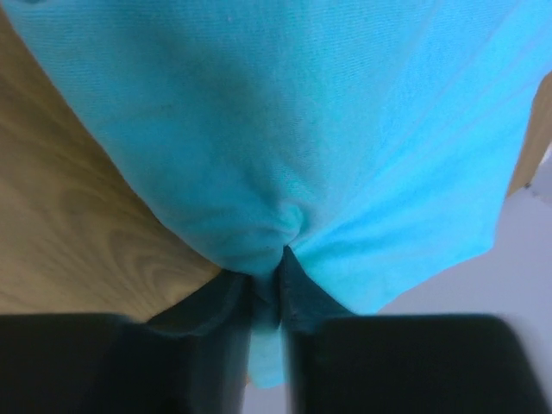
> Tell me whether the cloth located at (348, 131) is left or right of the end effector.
Right
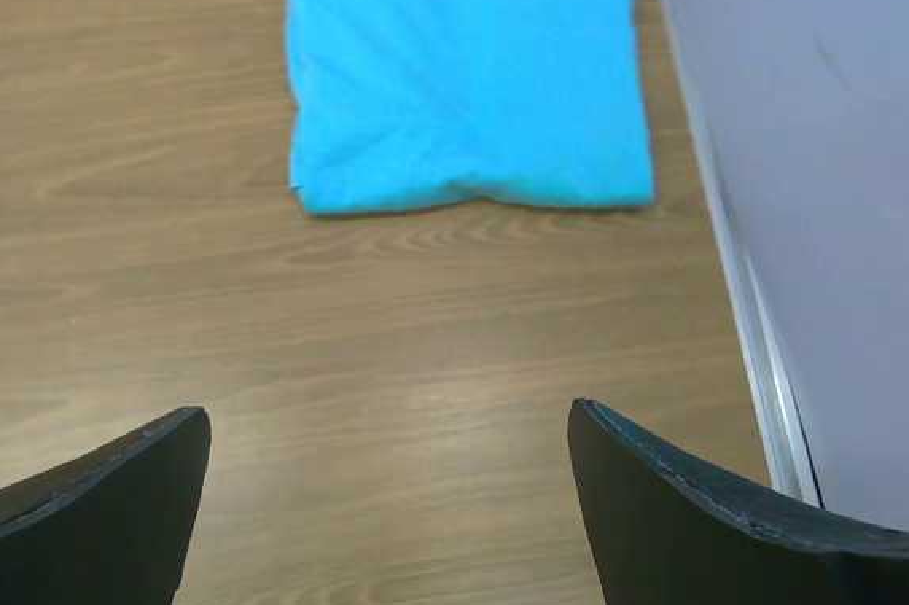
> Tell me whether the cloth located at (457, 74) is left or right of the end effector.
Right
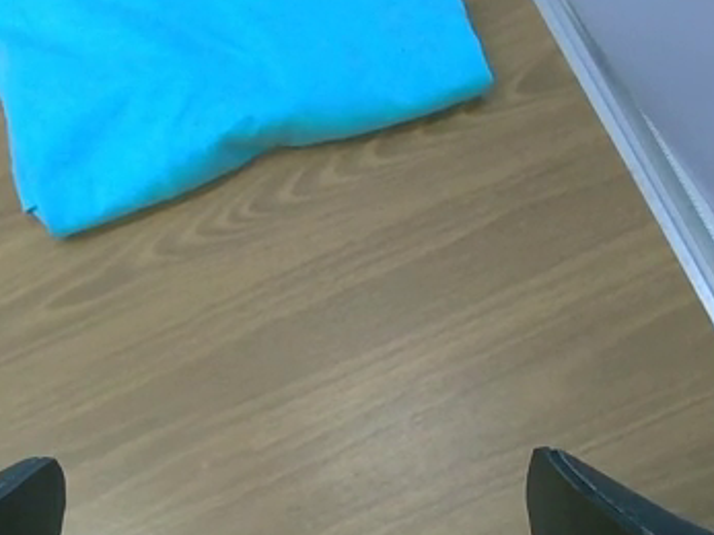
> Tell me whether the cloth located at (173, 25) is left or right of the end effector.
Left
